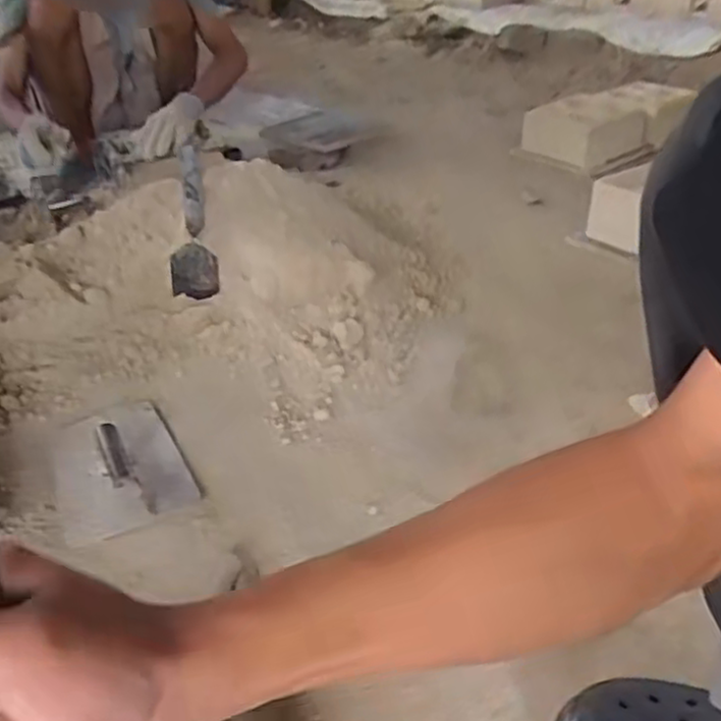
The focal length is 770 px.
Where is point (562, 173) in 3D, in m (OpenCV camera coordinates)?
(0.436, -0.403, 1.651)

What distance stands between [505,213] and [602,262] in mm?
311

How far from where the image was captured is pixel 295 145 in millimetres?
1842

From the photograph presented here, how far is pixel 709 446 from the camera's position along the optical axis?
1.034ft

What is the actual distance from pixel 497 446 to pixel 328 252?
1.289ft

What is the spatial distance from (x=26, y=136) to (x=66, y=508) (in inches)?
29.76

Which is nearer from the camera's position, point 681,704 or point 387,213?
point 681,704

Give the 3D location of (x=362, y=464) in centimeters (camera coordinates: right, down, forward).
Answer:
(0.2, 12.3, 90.3)

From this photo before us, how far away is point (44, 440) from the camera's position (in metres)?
0.95

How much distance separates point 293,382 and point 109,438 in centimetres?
29.5

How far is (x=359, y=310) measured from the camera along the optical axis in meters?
1.14

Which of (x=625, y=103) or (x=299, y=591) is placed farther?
(x=625, y=103)

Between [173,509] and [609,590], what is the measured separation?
22.31 inches

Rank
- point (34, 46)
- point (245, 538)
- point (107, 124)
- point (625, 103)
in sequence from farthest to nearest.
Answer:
point (625, 103)
point (107, 124)
point (34, 46)
point (245, 538)

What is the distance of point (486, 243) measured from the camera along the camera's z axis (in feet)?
4.73

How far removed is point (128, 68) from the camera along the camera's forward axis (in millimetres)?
1511

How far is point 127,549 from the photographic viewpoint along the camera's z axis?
0.78 metres

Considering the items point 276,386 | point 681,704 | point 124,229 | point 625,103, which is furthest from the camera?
point 625,103

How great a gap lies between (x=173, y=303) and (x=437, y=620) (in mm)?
884

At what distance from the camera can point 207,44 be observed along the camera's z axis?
1547 millimetres

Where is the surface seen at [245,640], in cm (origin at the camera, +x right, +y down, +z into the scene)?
(-4.1, 10.1, 27.6)

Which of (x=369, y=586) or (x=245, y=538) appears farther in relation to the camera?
(x=245, y=538)

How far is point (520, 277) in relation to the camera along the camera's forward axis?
1.32m
